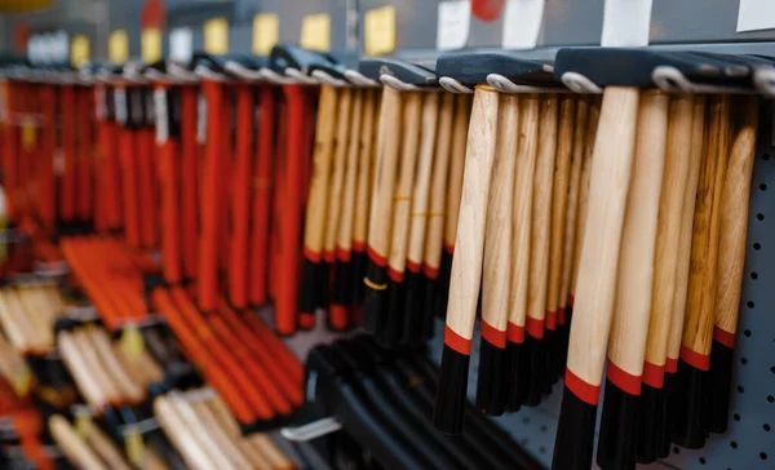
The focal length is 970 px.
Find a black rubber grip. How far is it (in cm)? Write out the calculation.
Position in the image: (720, 388)
Opposite edges: (717, 433), (721, 344)
Apparent size = √((721 - 717)² + (433 - 344)²) = 89 px
True size ≈ 8.7 cm
Distance from the camera = focal length · true size / apparent size = 970 · 8.7 / 89 = 94.8 cm
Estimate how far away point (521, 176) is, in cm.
93.7
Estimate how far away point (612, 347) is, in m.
0.891
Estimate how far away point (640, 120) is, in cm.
84.5
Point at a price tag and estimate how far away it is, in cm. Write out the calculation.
Position in the image: (162, 115)
Opposite edges: (159, 89), (163, 142)
Apparent size = √((163 - 159)² + (142 - 89)²) = 53 px
True size ≈ 8.1 cm
Distance from the camera = focal length · true size / apparent size = 970 · 8.1 / 53 = 148.2 cm
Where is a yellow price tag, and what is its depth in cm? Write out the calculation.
Position in the image: (380, 30)
Opposite edges: (376, 54), (382, 7)
Apparent size = √((382 - 376)² + (54 - 7)²) = 47 px
True size ≈ 6.5 cm
Distance from the camera = focal length · true size / apparent size = 970 · 6.5 / 47 = 134.1 cm
